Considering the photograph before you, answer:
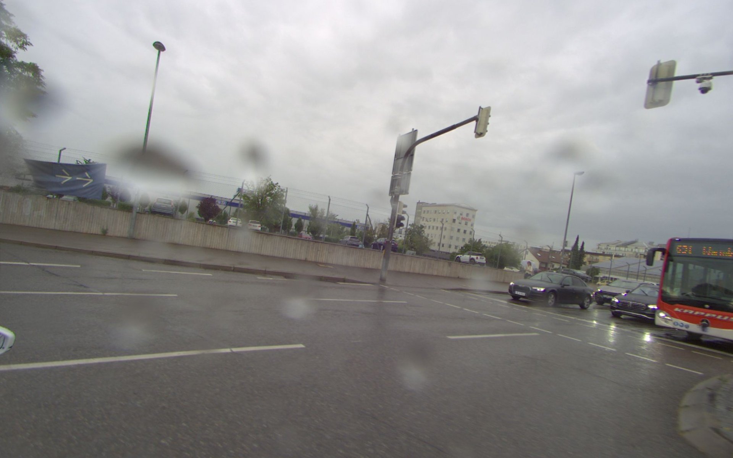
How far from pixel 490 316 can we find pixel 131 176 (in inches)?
603

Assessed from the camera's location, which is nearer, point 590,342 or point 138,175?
point 590,342

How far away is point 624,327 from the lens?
12144mm

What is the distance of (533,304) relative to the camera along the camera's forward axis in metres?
16.3

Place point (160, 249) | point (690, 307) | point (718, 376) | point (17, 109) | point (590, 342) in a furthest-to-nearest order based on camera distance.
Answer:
point (17, 109) → point (160, 249) → point (690, 307) → point (590, 342) → point (718, 376)

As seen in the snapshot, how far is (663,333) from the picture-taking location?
1205 cm

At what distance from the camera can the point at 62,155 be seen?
1587cm

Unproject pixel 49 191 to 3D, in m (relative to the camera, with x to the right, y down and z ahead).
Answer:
(-13.31, -1.93, 15.75)

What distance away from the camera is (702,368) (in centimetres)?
719

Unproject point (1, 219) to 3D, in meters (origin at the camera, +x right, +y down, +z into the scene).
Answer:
(-15.11, -0.80, 15.51)

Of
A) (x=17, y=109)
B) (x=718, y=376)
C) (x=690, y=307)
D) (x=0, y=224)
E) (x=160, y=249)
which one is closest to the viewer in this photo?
(x=718, y=376)

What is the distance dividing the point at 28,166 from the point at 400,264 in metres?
16.8

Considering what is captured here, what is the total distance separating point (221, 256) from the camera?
14515mm

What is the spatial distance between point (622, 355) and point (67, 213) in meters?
19.7

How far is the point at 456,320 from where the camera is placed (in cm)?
891

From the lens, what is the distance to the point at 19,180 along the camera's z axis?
15.7 m

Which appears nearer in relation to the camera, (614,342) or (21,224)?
(614,342)

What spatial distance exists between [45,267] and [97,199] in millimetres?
9260

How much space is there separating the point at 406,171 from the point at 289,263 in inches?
241

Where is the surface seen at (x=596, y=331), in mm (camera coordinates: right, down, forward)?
(6136, 2402, 10149)

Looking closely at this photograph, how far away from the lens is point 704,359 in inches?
329

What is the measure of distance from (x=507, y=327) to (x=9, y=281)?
9.77 metres

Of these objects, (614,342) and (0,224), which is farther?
(0,224)
